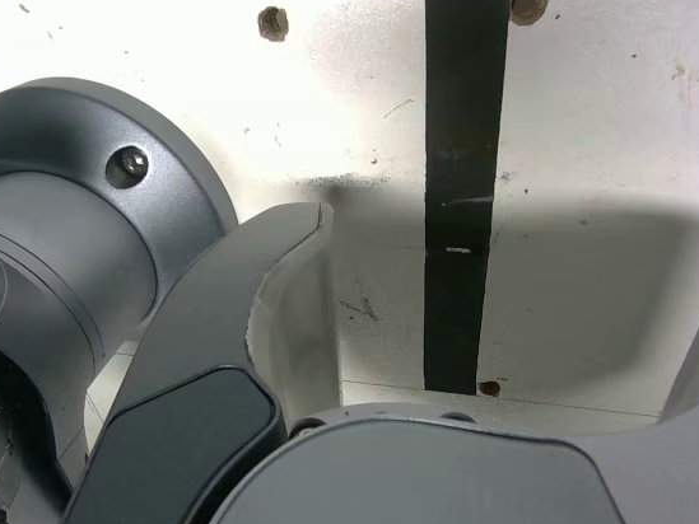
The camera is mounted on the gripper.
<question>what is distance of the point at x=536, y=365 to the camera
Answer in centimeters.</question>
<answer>18.4 cm</answer>
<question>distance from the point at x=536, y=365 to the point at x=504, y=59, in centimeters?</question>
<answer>11.0 cm</answer>
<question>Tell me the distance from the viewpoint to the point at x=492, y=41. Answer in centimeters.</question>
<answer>12.5 cm</answer>
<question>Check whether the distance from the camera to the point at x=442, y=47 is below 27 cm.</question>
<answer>Yes</answer>
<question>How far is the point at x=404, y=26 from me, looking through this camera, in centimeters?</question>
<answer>12.6 cm</answer>
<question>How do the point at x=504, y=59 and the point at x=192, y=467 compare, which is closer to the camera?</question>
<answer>The point at x=192, y=467</answer>
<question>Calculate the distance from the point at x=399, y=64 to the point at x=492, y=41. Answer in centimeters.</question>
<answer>2.4 cm</answer>
